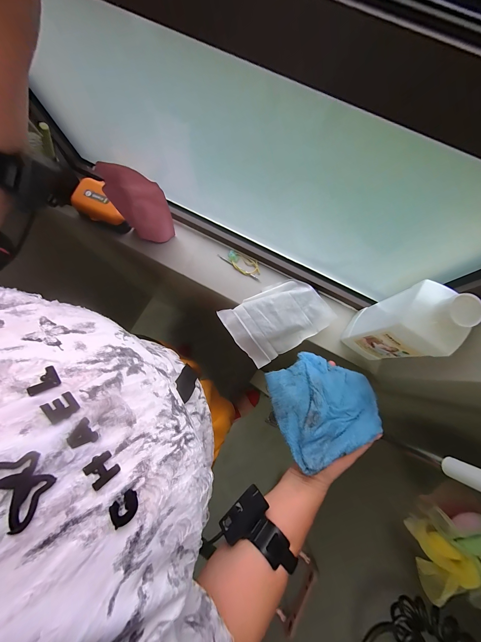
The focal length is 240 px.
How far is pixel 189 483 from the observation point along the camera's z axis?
218mm

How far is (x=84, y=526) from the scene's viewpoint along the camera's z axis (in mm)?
152

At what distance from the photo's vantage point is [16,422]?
152mm

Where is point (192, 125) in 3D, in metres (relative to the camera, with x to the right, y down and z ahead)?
(-0.085, -0.344, 0.431)

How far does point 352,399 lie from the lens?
16.08 inches

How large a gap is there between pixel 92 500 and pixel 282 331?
15.60 inches

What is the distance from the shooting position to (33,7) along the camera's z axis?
0.21 metres

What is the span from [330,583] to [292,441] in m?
0.82

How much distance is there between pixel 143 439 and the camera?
0.666 ft

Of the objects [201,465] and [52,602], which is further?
[201,465]

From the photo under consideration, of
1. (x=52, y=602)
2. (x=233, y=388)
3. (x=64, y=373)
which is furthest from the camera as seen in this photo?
(x=233, y=388)

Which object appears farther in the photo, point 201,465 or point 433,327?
point 433,327

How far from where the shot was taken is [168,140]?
1.527 feet

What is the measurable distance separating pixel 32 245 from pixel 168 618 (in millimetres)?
1199

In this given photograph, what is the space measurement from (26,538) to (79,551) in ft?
0.10

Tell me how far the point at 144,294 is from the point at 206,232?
3.168ft

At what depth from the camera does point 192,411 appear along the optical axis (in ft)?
1.16

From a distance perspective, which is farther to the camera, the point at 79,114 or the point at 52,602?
the point at 79,114

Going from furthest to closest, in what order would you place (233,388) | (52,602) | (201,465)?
(233,388) → (201,465) → (52,602)

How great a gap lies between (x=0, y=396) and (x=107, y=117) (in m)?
0.50

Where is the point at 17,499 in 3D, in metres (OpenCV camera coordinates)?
(-0.121, 0.097, 0.133)

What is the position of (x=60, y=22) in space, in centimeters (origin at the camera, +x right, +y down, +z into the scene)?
(-20.0, -33.1, 27.2)

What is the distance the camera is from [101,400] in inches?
7.69
